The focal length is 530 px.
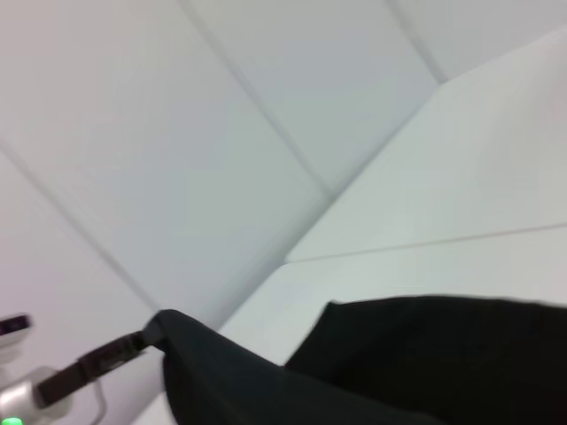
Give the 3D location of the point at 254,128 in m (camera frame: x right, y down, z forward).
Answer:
(-0.063, -0.157, 0.985)

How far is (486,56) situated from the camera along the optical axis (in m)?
1.075

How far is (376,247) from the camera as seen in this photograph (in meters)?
0.741

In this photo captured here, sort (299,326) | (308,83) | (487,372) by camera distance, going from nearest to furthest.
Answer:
1. (487,372)
2. (299,326)
3. (308,83)

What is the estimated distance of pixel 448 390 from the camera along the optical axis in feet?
1.379

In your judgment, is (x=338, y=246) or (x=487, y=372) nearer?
(x=487, y=372)

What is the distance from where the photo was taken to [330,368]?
53.0cm

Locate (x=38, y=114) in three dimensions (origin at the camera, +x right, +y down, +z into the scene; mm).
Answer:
(-383, -152, 828)

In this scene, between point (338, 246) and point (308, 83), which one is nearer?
point (338, 246)

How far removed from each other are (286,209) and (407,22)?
0.476m

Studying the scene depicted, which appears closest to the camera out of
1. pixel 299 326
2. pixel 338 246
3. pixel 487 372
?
pixel 487 372

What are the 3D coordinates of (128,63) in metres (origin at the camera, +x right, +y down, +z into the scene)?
(-0.264, -0.248, 0.886)

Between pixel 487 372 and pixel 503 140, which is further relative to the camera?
pixel 503 140

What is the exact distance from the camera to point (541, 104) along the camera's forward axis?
2.432 ft

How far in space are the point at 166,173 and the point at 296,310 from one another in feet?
1.111

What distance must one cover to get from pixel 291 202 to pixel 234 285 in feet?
0.628

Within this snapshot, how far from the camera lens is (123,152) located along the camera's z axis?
881 mm

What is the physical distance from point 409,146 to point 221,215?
0.369 meters

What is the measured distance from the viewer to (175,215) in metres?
0.918

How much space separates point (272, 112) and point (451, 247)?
1.652ft

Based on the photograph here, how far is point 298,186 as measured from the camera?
1.024 metres

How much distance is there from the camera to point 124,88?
884 mm

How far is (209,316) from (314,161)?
35.5 centimetres
